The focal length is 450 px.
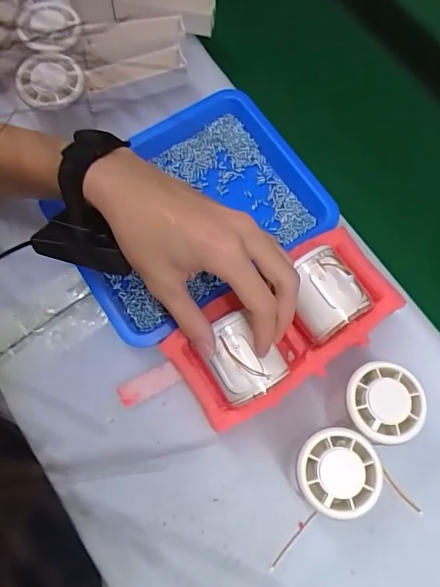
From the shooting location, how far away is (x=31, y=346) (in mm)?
383

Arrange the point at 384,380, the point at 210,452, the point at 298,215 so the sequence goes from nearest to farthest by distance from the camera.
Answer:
the point at 384,380 → the point at 210,452 → the point at 298,215

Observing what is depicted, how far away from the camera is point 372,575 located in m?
0.342

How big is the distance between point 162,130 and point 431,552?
416 millimetres

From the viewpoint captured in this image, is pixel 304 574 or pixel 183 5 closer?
pixel 304 574

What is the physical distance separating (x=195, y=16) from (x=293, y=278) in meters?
0.311

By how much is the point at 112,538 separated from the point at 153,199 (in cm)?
25.3

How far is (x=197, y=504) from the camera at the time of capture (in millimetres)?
352

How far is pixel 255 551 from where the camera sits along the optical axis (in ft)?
1.126

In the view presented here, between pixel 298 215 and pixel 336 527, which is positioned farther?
pixel 298 215

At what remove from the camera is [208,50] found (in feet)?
1.588

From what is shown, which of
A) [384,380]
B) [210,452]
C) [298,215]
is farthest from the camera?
[298,215]

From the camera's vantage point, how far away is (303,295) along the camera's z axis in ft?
1.120

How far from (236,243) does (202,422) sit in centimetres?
17.0

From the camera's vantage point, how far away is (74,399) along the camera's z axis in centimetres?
37.3

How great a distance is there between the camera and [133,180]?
0.290 m

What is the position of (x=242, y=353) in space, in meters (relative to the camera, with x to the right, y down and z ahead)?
(0.016, 0.043, 0.326)

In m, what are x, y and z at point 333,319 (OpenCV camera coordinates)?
(0.083, 0.019, 0.331)

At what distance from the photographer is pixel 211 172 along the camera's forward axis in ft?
1.415

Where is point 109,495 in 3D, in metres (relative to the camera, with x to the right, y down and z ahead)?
(-0.085, 0.155, 0.349)

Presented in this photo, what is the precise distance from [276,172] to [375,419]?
0.238 metres

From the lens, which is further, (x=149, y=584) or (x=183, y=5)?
(x=183, y=5)

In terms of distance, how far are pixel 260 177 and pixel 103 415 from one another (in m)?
0.255
